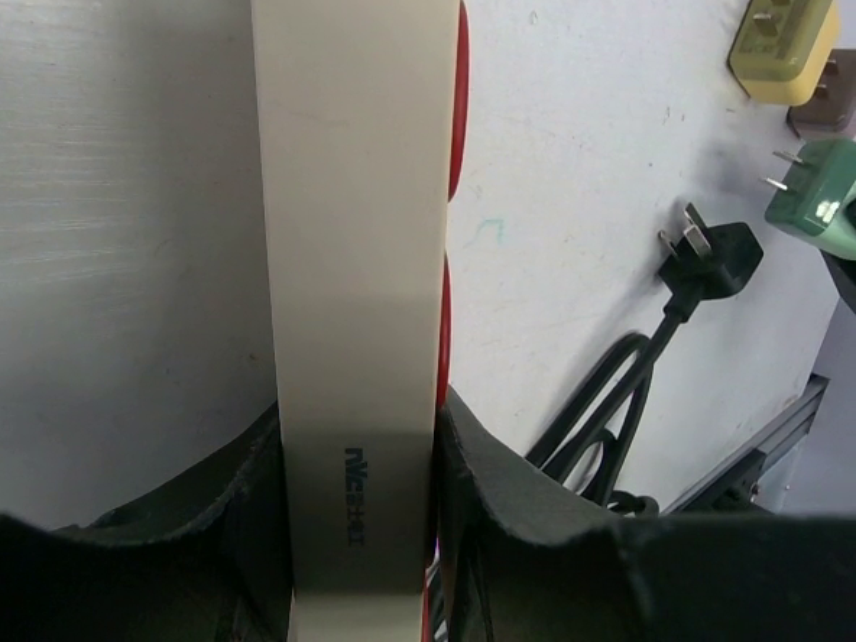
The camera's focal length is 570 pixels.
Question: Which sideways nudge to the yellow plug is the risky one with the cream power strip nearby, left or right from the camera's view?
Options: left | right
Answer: left

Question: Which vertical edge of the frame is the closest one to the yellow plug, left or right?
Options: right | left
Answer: right

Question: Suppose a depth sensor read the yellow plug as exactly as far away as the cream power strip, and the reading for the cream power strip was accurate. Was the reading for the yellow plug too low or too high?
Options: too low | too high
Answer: too low

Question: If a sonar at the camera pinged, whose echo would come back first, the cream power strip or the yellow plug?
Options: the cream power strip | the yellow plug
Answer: the cream power strip

